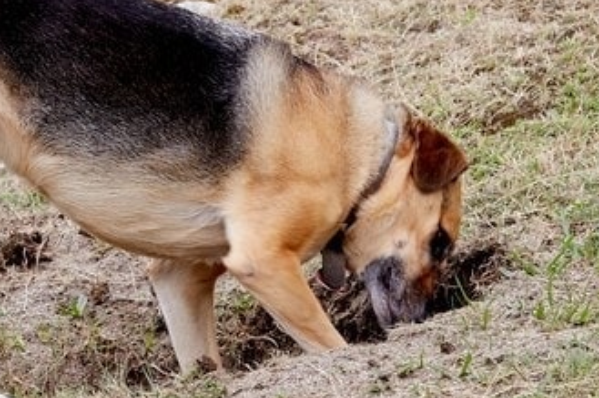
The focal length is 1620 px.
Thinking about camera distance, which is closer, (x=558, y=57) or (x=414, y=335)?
(x=414, y=335)

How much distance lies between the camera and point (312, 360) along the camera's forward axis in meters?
4.50

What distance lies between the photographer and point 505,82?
20.9ft

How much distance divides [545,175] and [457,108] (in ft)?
2.76

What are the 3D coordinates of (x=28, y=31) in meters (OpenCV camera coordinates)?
(-0.82, -0.51, 4.86)

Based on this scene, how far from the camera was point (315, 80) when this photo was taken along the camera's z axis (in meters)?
5.18

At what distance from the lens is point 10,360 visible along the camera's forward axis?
17.3ft

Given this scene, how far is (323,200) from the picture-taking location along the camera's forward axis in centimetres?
499

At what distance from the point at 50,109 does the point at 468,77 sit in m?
2.19

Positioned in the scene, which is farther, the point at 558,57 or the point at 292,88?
the point at 558,57

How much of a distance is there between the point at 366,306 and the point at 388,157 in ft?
2.10

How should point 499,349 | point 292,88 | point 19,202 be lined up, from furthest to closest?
point 19,202, point 292,88, point 499,349

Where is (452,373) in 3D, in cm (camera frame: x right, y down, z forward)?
(38, 44, 420)

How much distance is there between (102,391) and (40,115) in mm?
856

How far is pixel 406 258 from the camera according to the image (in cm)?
509

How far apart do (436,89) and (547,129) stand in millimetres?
672

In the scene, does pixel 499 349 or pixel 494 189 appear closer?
pixel 499 349

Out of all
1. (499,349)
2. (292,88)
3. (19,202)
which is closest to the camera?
(499,349)

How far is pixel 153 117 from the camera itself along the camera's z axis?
16.1 feet

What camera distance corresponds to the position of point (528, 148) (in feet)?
19.0

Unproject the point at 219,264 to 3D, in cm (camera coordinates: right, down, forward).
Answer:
(-25, 21, 517)

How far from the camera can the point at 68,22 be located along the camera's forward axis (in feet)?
16.0

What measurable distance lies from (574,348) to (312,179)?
43.0 inches
